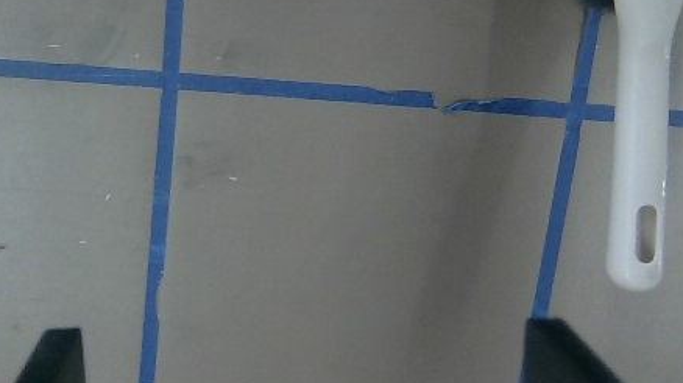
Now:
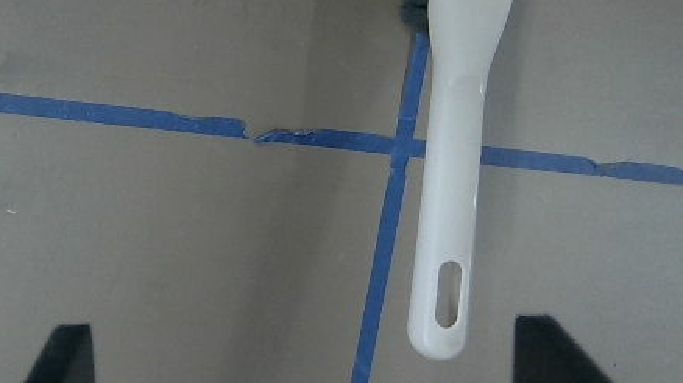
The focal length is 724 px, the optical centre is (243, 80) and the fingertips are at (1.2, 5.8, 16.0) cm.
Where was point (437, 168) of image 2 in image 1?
[629, 125]
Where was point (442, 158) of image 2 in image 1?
[634, 115]
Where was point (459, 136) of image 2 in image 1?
[648, 96]
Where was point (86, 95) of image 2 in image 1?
[296, 75]
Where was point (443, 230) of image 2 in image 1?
[639, 178]
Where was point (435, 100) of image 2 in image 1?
[624, 66]
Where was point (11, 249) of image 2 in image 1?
[232, 212]
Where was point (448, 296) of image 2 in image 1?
[642, 237]
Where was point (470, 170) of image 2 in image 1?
[659, 126]
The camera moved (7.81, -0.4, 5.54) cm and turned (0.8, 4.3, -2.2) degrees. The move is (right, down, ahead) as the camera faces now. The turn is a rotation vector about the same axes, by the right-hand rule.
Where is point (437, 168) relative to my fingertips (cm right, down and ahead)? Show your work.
Match in image 1: (629, 125)
Lens distortion: small
Corrected for the turn = (629, 125) rotated by (-0.8, -4.3, 2.2) degrees = (560, 147)
Parallax in x = 560 - 437 = 123 px
Pixels from centre = 560 - 243 = 317 px
Depth = (focal length * move right - pixels from centre * move ahead) / parallax = (724 * 7.81 - 317 * 5.54) / 123 = (5654.44 - 1756.18) / 123 = 3898.26 / 123 = 31.7 cm
Right of the camera = (x - centre x) * depth / focal length = (437 - 243) * 31.7 / 724 = 8.5 cm
Down from the camera = (y - centre y) * depth / focal length = (168 - 80) * 31.7 / 724 = 3.9 cm
From the fingertips = (right, down, depth) - fingertips = (8.5, 3.9, 31.7) - (1.2, 5.8, 16.0) = (7.3, -1.9, 15.7) cm
Would the fingertips close on that exact spot? no
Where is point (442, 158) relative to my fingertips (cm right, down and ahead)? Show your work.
Match in image 1: (634, 115)
Lens distortion: small
Corrected for the turn = (634, 115) rotated by (-0.8, -4.3, 2.2) degrees = (565, 137)
Parallax in x = 565 - 442 = 123 px
Pixels from centre = 565 - 243 = 322 px
Depth = (focal length * move right - pixels from centre * move ahead) / parallax = (724 * 7.81 - 322 * 5.54) / 123 = (5654.44 - 1783.88) / 123 = 3870.56 / 123 = 31.5 cm
Right of the camera = (x - centre x) * depth / focal length = (442 - 243) * 31.5 / 724 = 8.7 cm
Down from the camera = (y - centre y) * depth / focal length = (158 - 80) * 31.5 / 724 = 3.4 cm
From the fingertips = (right, down, depth) - fingertips = (8.7, 3.4, 31.5) - (1.2, 5.8, 16.0) = (7.5, -2.4, 15.5) cm
Would the fingertips close on that exact spot? no
